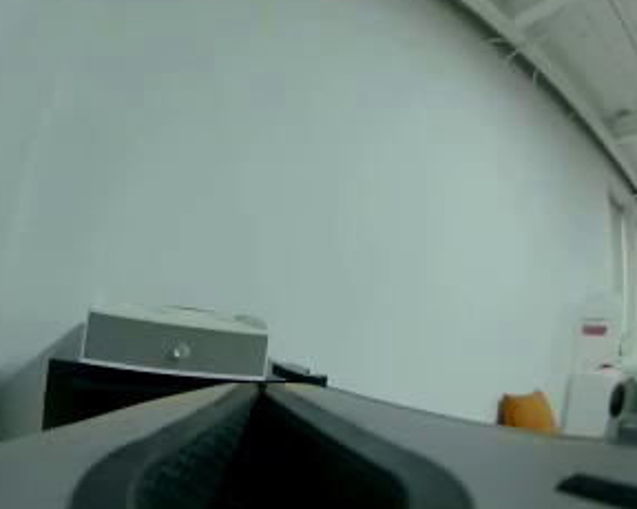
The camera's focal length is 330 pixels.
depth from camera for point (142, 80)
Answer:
67.9 centimetres
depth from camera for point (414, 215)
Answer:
114.2 centimetres
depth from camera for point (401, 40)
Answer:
121.9 centimetres
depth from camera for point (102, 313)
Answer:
34.2 centimetres
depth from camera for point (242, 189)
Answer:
81.2 centimetres
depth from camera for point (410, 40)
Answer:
125.1 centimetres
